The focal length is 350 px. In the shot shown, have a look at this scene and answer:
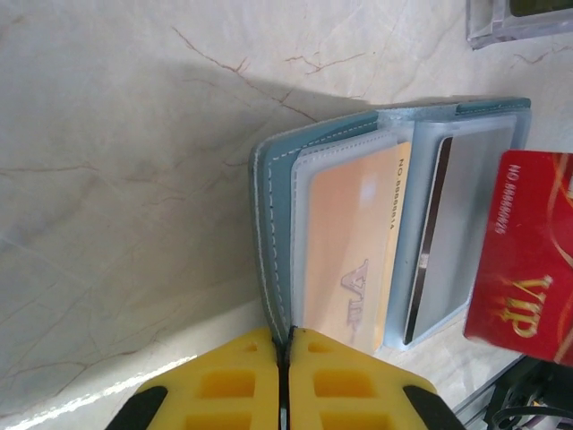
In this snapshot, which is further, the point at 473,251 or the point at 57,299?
the point at 473,251

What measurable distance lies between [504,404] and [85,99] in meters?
0.389

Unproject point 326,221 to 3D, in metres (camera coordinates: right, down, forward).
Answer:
(0.012, 0.002, 0.095)

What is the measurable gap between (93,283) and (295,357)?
1.92 inches

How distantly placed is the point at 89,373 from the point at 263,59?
0.291 feet

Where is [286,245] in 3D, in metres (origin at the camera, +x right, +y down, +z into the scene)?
(0.001, 0.007, 0.088)

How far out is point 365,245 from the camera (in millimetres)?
111

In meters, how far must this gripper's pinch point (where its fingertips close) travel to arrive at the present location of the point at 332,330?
0.025

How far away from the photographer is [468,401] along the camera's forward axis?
0.922 ft

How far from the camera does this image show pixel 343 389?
0.231 feet

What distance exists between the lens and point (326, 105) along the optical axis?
9.9 cm

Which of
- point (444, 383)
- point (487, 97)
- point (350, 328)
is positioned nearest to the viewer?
point (350, 328)

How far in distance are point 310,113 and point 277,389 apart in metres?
0.069

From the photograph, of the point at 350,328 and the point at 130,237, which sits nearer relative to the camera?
the point at 130,237

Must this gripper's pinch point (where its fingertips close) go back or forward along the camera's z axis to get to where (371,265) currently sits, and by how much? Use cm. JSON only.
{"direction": "forward", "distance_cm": 2.4}

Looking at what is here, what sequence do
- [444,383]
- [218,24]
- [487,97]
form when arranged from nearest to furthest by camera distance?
[218,24] → [487,97] → [444,383]

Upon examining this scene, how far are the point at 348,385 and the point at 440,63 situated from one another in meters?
0.108

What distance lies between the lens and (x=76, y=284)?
0.078m

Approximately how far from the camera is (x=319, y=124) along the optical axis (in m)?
0.091

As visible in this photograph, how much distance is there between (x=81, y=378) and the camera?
87mm

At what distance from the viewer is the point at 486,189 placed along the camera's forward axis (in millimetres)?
147

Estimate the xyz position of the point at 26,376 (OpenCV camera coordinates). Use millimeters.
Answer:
(-58, 36, 79)

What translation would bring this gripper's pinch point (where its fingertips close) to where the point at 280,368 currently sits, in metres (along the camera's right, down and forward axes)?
(-0.001, -0.005, -0.023)

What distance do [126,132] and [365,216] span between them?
0.069 metres

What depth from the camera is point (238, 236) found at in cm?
9.8

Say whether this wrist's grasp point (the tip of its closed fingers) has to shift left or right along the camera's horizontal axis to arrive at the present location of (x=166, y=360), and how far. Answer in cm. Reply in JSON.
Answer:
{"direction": "left", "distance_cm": 3.3}

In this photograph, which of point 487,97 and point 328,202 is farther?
point 487,97
